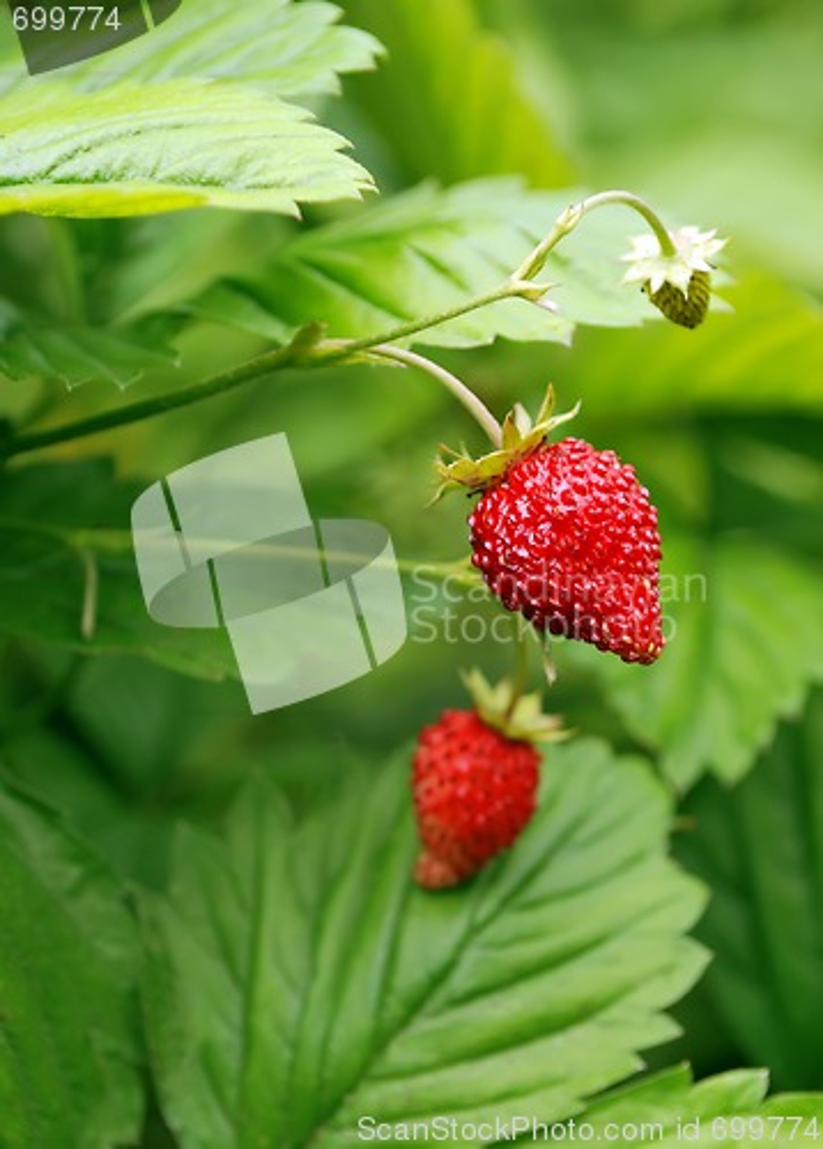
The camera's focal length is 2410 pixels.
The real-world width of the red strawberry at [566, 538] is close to 0.013 m.
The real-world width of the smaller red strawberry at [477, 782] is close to 0.010 m.
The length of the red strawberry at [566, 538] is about 0.020 m.
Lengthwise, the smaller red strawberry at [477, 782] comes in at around 0.017 m.
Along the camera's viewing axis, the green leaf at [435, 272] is 0.190 m out.
